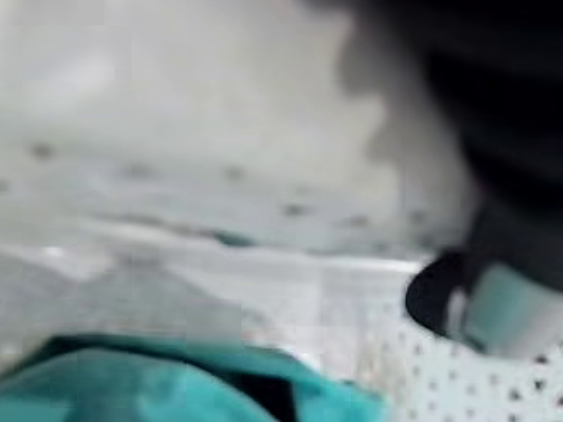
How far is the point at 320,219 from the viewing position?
0.246 ft

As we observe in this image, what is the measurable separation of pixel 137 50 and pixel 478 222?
0.047 m

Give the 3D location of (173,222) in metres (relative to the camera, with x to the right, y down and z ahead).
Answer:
(-0.018, 0.002, 0.086)

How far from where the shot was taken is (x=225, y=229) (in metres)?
0.086

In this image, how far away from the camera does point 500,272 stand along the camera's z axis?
0.068m

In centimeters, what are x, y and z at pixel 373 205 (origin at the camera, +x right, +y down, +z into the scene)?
(1.3, -0.1, 7.0)

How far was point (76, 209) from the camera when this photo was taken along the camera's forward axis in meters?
0.087

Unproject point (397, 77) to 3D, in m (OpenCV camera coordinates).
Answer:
(0.014, -0.015, 0.063)

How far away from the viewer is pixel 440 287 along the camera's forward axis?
0.277 feet

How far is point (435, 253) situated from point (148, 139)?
4.7 centimetres

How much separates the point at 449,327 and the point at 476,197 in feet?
0.099

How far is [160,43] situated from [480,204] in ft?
0.142

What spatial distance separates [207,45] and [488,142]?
0.104 feet

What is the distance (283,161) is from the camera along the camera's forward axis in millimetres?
63

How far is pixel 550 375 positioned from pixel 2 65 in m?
0.178

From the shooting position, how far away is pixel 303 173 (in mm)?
64

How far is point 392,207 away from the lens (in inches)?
2.78

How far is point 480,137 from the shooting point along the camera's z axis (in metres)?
0.059
